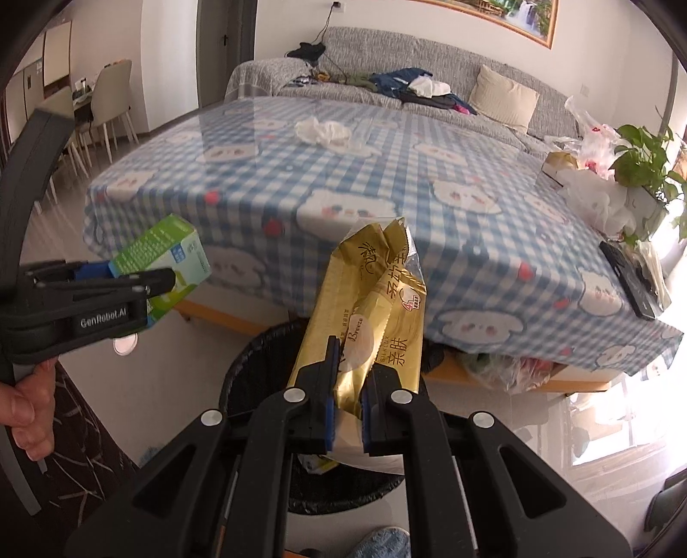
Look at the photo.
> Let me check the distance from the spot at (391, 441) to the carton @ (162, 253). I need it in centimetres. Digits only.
18.2
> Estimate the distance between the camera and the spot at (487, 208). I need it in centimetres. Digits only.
30.0
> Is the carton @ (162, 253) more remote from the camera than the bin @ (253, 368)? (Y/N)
N
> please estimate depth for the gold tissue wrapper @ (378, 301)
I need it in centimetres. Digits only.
11.7
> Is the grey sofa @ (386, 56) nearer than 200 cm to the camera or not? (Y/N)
Y
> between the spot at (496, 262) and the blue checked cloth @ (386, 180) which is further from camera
blue checked cloth @ (386, 180)
